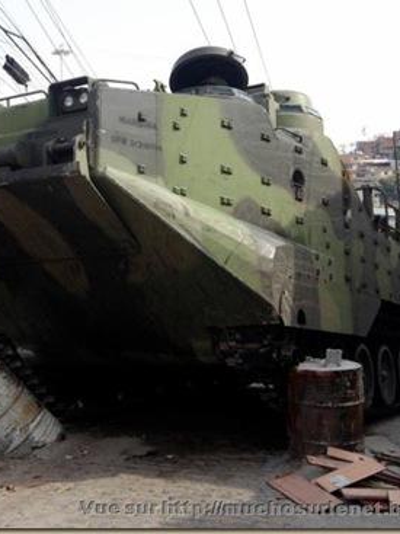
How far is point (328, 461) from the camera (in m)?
7.113
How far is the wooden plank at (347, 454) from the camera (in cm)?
718.8
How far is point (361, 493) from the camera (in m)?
6.352
